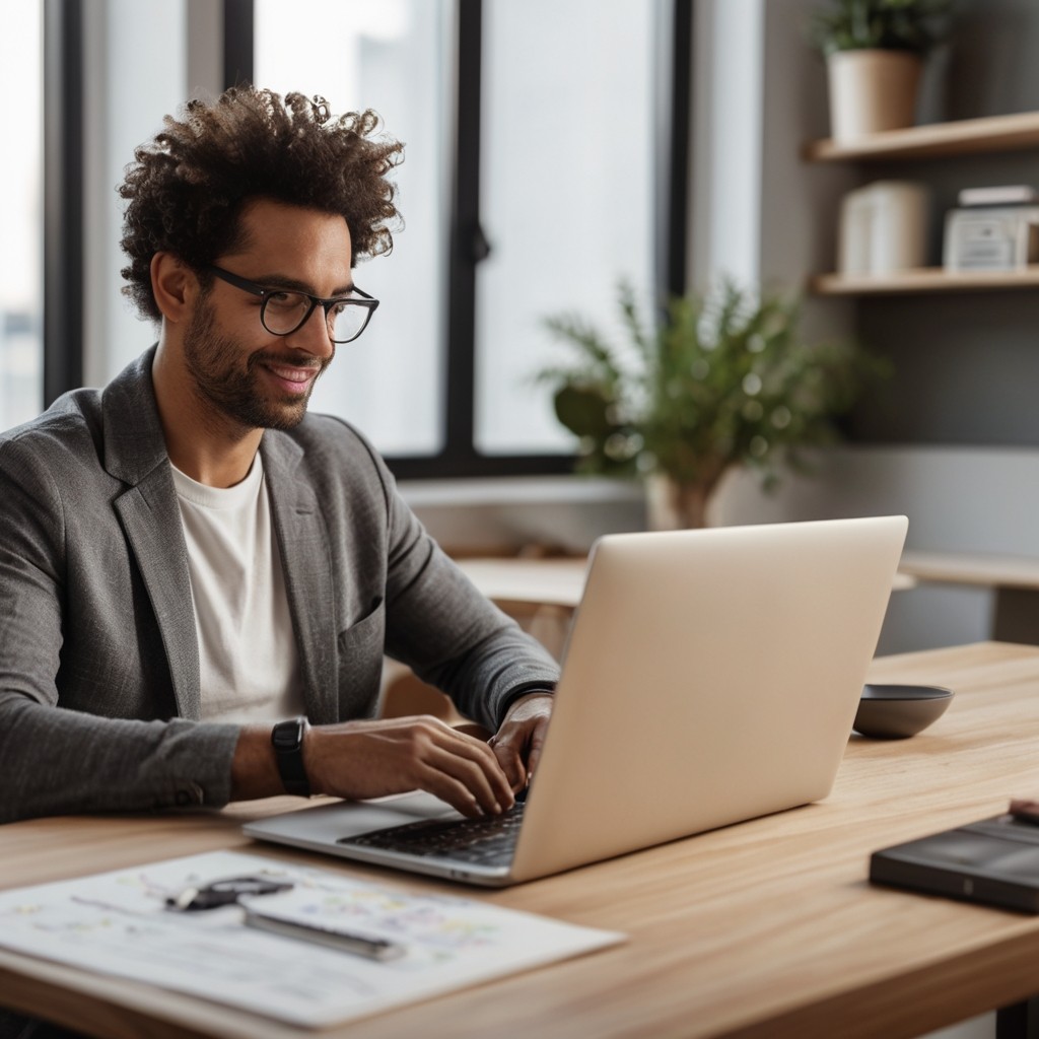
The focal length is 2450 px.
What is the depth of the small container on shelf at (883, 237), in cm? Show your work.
Edge pixels: (883, 181), (883, 278)
Actual size across the view ~ 20.9 cm
Size in pixels = 278 - 181 = 97 px
Depth = focal length * actual size / size in pixels = 2450 * 20.9 / 97 = 527.9 cm
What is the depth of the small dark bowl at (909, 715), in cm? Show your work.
Edge pixels: (857, 709), (945, 711)
Actual size across the view ~ 8.7 cm
Size in pixels = sqrt((945 - 857)**2 + (711 - 709)**2) = 88 px
Depth = focal length * actual size / size in pixels = 2450 * 8.7 / 88 = 242.2 cm
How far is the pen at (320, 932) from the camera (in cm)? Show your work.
Edge pixels: (243, 920), (398, 953)
Actual size across the view ~ 11.0 cm
Size in pixels = sqrt((398 - 243)**2 + (953 - 920)**2) = 158 px
Depth = focal length * actual size / size in pixels = 2450 * 11.0 / 158 = 170.6 cm
